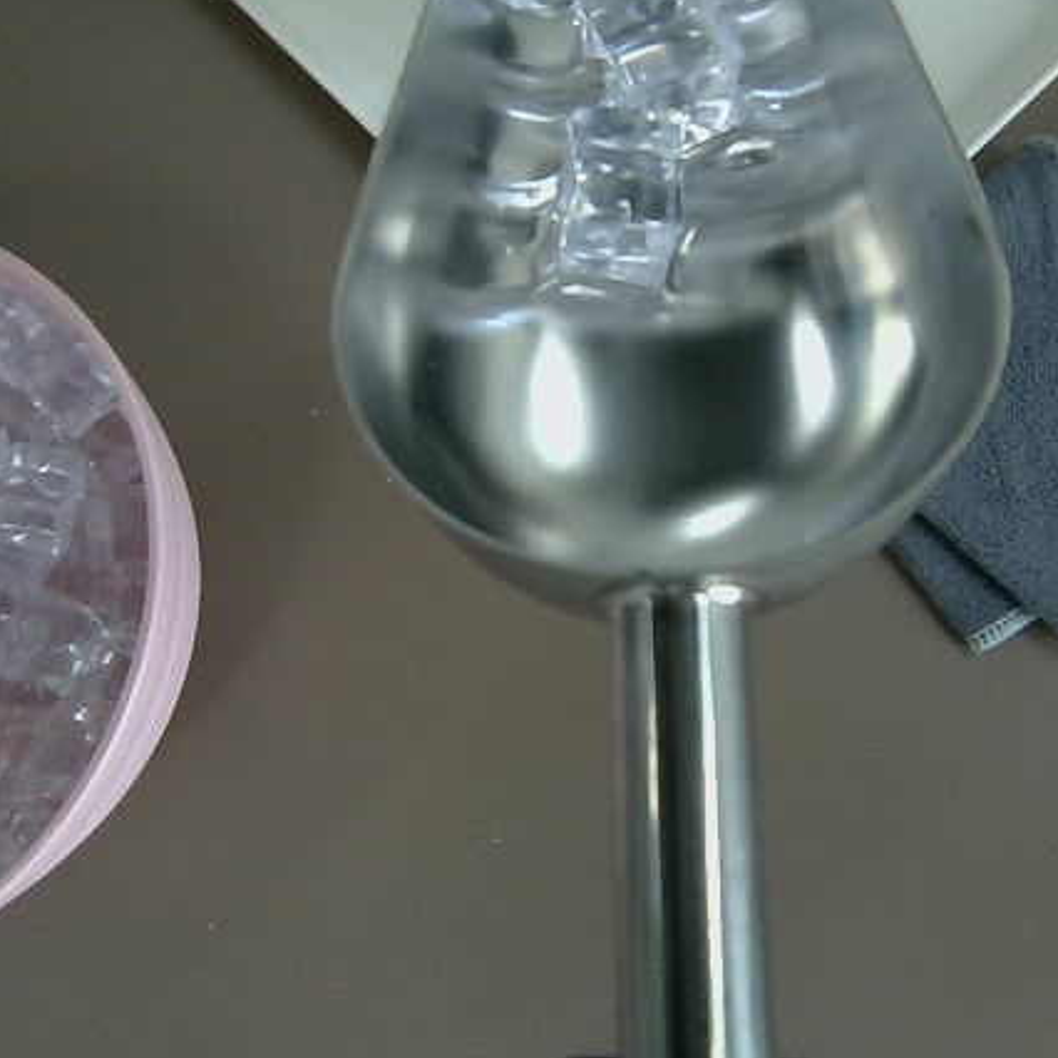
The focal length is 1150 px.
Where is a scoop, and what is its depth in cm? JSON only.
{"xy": [671, 458], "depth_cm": 12.8}
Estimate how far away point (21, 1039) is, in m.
0.35
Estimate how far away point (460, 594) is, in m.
0.37
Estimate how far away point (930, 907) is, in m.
0.33
